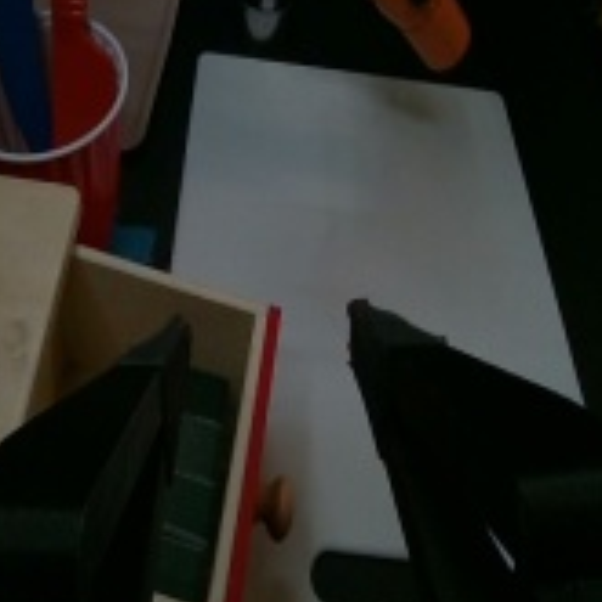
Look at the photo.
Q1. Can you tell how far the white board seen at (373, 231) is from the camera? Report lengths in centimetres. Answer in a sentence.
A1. The distance between the lens and the white board seen at (373, 231) is 43.3 cm.

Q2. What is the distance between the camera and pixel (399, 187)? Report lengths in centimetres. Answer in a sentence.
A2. Pixel (399, 187) lies at roughly 45.7 cm from the camera.

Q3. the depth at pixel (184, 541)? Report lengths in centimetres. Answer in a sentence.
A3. The camera's distance to pixel (184, 541) comes out to 26.6 cm.

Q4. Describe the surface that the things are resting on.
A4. A dark, black surface

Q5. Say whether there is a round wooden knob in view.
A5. Yes, there is a round wooden knob in view.

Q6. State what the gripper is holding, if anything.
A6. The gripper isn't holding anything; its jaws are open and empty.

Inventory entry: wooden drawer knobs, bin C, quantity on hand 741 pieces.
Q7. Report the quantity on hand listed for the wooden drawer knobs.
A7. The quantity on hand listed is 741 pieces.

